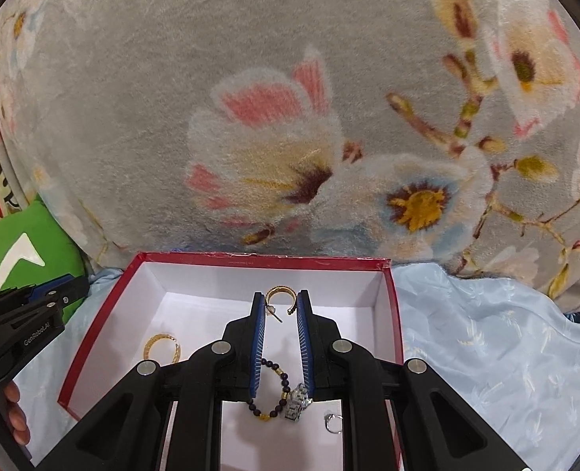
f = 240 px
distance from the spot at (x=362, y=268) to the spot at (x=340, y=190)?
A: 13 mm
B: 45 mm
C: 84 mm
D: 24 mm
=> C
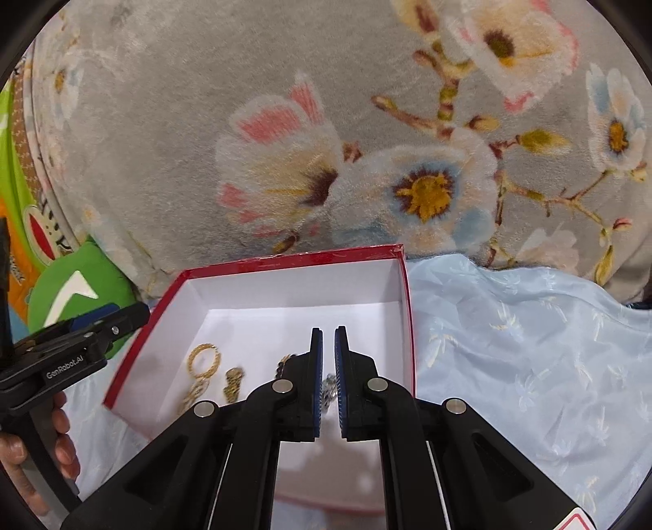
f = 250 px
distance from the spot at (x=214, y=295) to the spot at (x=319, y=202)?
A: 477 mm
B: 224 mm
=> B
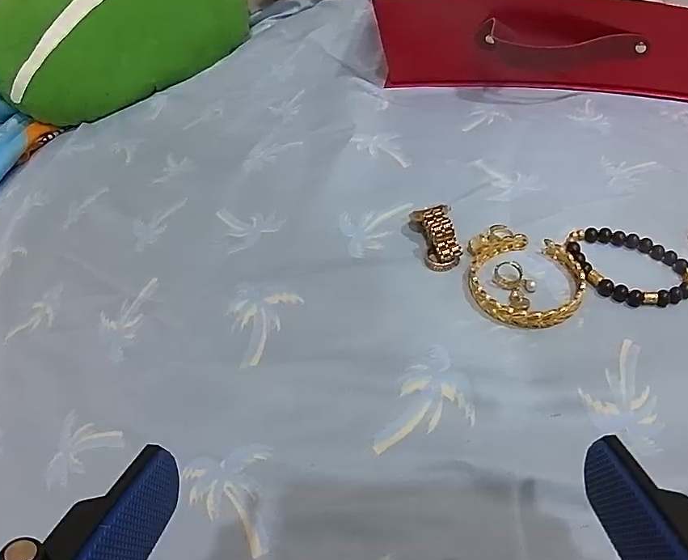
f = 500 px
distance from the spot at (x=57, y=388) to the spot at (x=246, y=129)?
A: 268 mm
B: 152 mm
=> A
